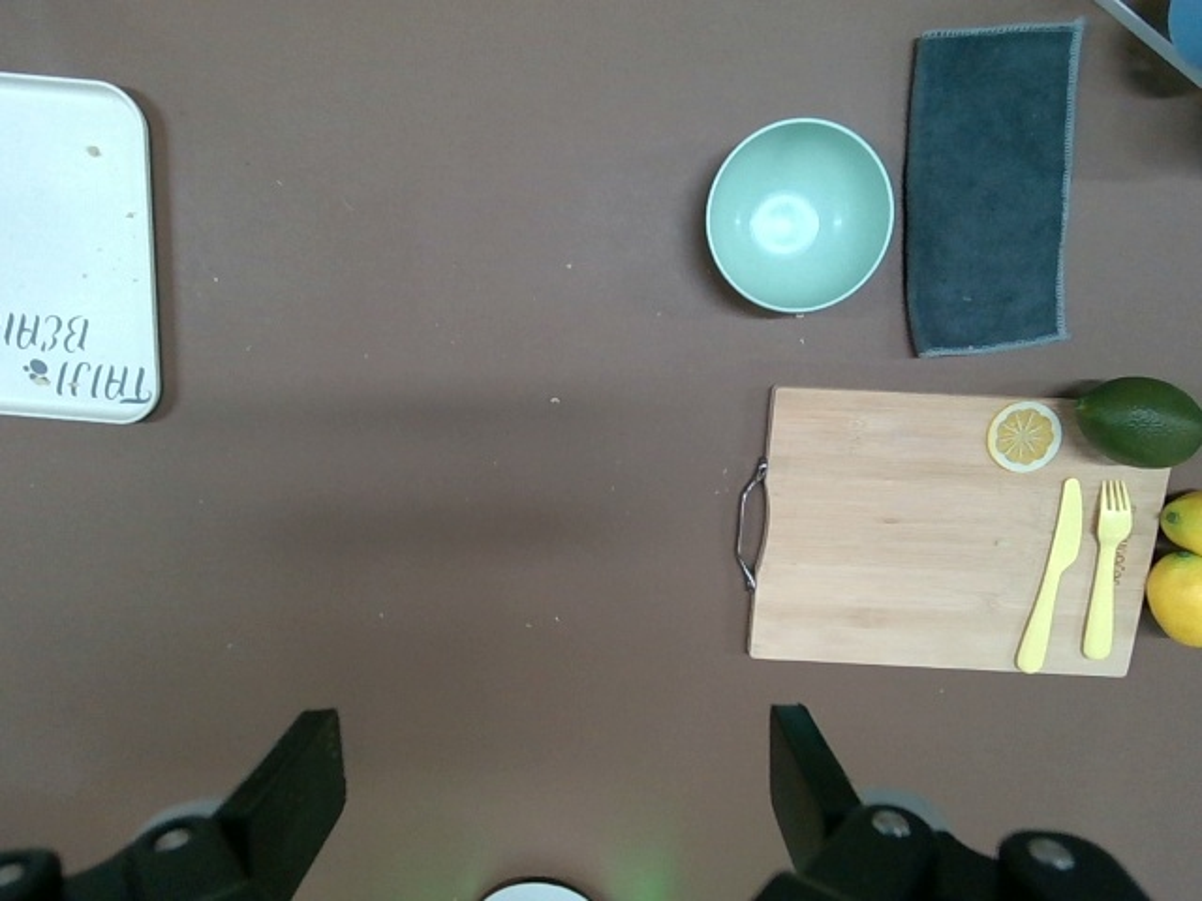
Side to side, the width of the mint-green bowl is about 134 mm.
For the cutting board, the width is 325 mm.
